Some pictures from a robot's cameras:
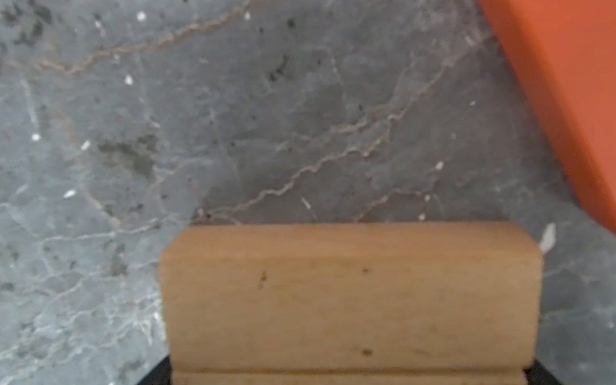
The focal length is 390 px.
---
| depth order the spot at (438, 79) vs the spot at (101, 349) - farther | The spot at (101, 349). |
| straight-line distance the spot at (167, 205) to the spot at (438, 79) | 6.5 cm. |
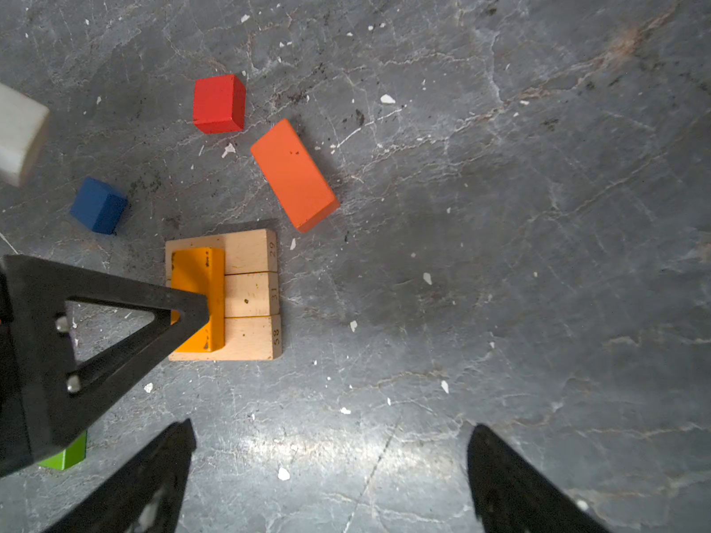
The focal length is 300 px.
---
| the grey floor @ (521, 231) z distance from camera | 17.0 cm. |
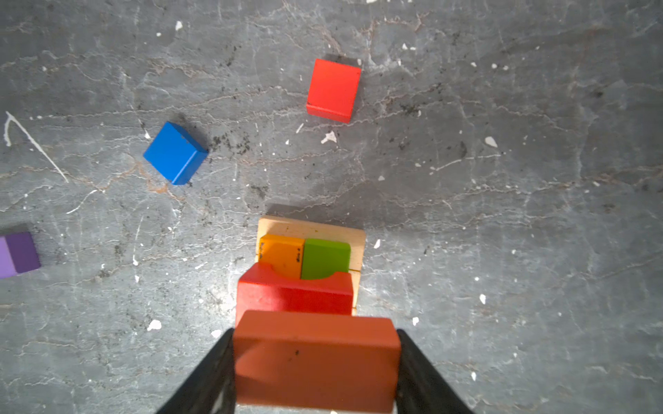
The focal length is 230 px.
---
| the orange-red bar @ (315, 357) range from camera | 8.2 cm. |
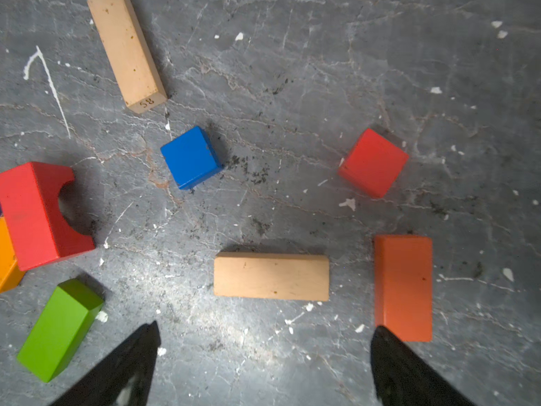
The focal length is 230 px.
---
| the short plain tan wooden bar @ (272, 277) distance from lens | 15.1 cm. |
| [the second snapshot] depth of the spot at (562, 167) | 16.8 cm. |
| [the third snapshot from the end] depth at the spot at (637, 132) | 16.4 cm. |
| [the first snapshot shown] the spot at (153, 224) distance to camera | 9.4 cm. |
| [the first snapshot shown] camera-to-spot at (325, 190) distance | 8.7 cm. |
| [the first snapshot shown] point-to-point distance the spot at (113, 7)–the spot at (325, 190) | 5.6 cm. |
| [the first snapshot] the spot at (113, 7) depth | 8.0 cm. |
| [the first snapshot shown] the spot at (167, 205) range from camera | 9.2 cm. |
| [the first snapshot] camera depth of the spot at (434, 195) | 8.4 cm. |
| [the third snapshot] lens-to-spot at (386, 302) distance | 17.4 cm. |
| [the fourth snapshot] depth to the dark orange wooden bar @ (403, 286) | 14.8 cm. |
